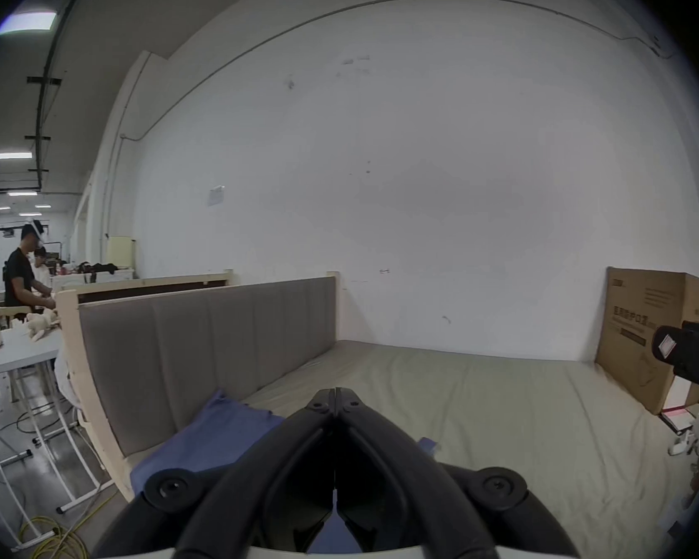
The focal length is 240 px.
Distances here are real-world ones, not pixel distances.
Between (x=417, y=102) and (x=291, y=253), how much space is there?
1.207 m

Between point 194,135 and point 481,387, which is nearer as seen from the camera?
point 481,387

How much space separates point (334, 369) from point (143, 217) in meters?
3.397

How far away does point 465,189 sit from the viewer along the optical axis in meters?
1.054

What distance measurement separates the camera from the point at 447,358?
102.6 cm

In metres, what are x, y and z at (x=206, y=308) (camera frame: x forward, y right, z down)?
(0.540, -0.370, 0.073)

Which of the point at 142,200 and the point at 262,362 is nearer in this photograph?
the point at 262,362

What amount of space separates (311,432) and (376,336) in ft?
4.061

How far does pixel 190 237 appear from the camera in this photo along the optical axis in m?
1.889

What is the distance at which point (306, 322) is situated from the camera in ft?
3.271

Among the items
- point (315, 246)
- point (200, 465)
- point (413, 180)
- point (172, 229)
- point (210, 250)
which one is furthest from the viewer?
point (172, 229)

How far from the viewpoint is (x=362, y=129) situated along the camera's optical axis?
1230 millimetres

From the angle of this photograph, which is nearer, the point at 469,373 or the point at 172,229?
the point at 469,373

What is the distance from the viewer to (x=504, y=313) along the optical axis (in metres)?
1.009

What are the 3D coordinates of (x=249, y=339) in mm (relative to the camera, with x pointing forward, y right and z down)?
(683, -313, 188)

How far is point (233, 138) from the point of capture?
162.6 cm

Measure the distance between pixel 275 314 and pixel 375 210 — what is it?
768mm

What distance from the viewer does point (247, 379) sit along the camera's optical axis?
0.669m

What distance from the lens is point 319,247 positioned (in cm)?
137.4

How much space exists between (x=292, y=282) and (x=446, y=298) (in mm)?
743

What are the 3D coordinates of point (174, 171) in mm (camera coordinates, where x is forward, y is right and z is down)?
(2025, -1952, -1273)

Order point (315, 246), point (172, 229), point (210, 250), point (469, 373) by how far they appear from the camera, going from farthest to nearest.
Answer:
1. point (172, 229)
2. point (210, 250)
3. point (315, 246)
4. point (469, 373)

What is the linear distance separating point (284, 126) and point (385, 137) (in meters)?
0.764
